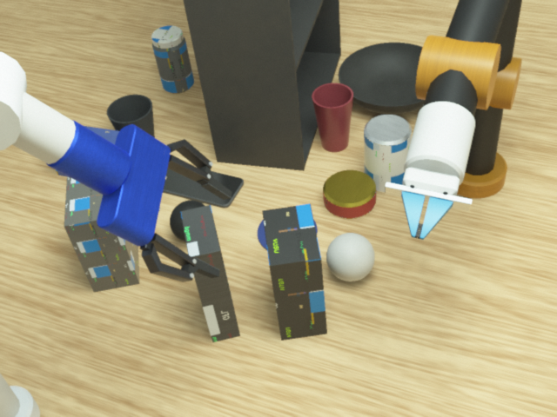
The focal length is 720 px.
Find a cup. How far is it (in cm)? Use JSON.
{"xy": [333, 116], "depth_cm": 119.8}
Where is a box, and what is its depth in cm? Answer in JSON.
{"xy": [296, 271], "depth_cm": 90.0}
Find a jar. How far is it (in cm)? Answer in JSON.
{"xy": [172, 59], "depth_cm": 136.7}
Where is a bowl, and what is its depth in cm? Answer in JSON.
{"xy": [384, 77], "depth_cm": 139.4}
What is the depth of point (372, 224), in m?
1.14
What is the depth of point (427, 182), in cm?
74.2
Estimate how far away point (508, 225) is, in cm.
111.2
